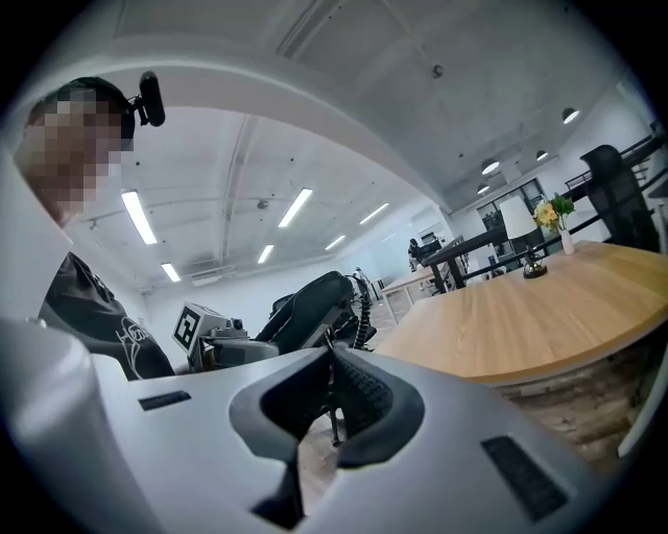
### whats closer to the camera the spot at [382, 282] or the spot at [343, 170]
The spot at [343, 170].

### Say which is more distant from the camera: the spot at [282, 332] or the spot at [254, 144].
The spot at [254, 144].

### Report the depth value at the spot at [387, 244].
5.55 m.

### Measure how far the spot at [320, 337] and the spot at [343, 170] are from each other.
4.10 m.

### What depth would a depth sensor at the camera report for the spot at [320, 337]?
0.19 m.

### Give me the depth of the spot at [281, 333].
0.18 m.

### Straight-line distance, the spot at [281, 333] to the spot at [387, 244]?
5.81 m.

### what is distance between the spot at [282, 332] and the spot at [254, 144]
3.02 m.

